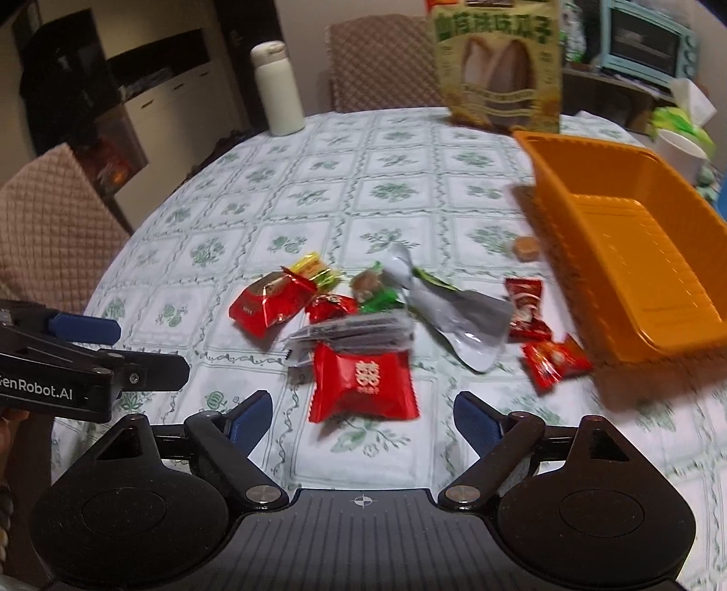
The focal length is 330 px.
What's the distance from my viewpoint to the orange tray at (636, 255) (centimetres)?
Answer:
Measured from the camera, the orange tray at (636, 255) is 24.8 cm away.
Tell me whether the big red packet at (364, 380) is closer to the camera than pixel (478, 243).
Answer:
yes
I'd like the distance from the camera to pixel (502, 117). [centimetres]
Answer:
Looking through the camera, pixel (502, 117) is about 42.2 cm away.
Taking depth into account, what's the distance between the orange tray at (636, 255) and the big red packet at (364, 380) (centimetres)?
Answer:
The Euclidean distance from the orange tray at (636, 255) to the big red packet at (364, 380) measures 29.0 cm.
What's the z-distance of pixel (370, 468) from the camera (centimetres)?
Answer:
Pixel (370, 468) has a depth from the camera of 18.2 cm.
